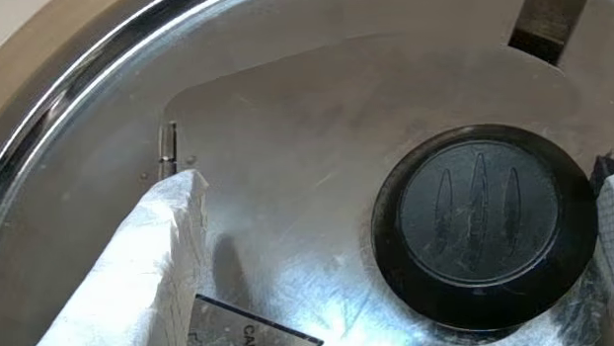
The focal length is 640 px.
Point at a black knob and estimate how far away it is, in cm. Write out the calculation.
Pixel: (482, 225)
Edge pixels: (412, 310), (553, 143)
Size in pixels = √((553 - 412)² + (310 - 143)²) = 219 px
True size ≈ 3.2 cm
Depth = focal length × true size / size in pixels = 640 × 3.2 / 219 = 9.4 cm
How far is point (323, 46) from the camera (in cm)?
12.5
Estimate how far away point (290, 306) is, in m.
0.102
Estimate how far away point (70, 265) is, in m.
0.153
